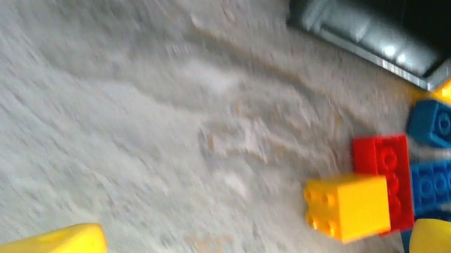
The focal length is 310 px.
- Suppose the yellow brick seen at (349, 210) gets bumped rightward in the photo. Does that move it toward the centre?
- no
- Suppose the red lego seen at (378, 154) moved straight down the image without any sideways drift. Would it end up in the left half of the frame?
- no
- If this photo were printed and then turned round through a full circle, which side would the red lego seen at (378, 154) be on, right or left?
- right
